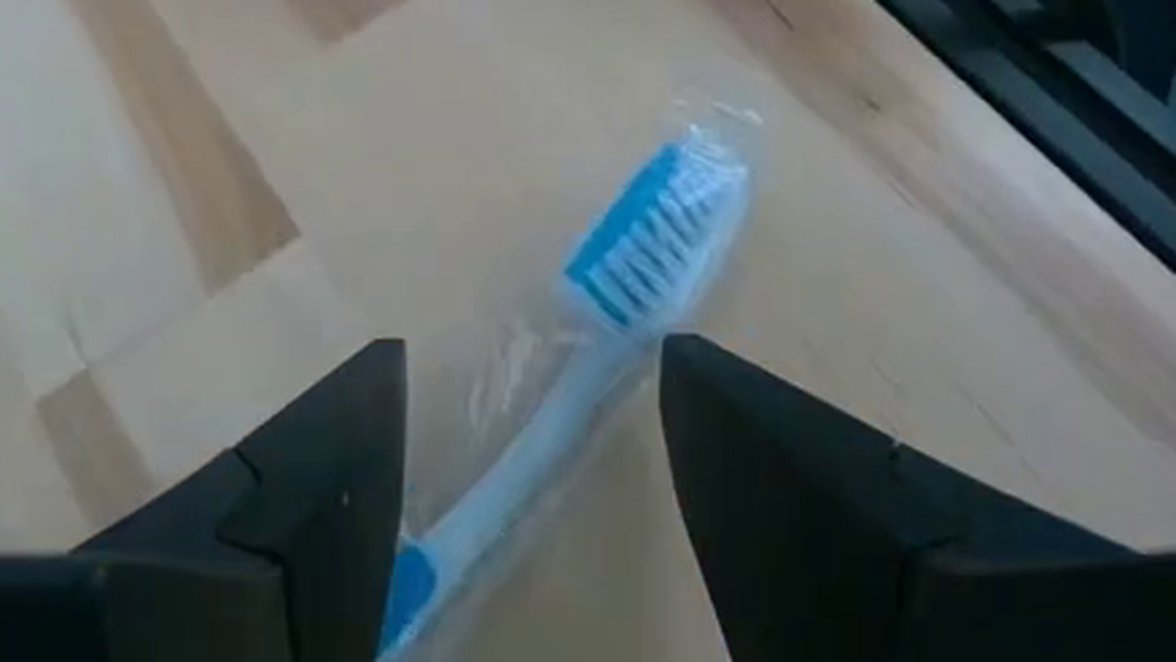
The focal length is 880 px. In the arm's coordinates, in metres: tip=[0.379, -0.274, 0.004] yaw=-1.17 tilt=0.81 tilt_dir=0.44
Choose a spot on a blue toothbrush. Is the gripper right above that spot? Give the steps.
Blue toothbrush: at (633, 256)
Spot straight below the gripper: (541, 381)
Gap right in the picture ≈ 0.013 m
Gap up in the picture ≈ 0.014 m
Picture right, in the arm's axes = (cos(yaw), sin(yaw)) = (cos(-1.17), sin(-1.17)) = (0.390, -0.921)
Picture up, in the arm's axes = (-sin(yaw), cos(yaw)) = (0.921, 0.390)
Move = gap right · picture right + gap up · picture up = 0.013 · (0.390, -0.921) + 0.014 · (0.921, 0.390) = (0.018, -0.007) m
Goal = tip + move = (0.379, -0.274) + (0.018, -0.007) = (0.397, -0.281) m
Distance to move = √(0.018² + (-0.007)²) = 0.019 m
Lined up (within 0.02 m)? 0.019 < 0.02, so yes
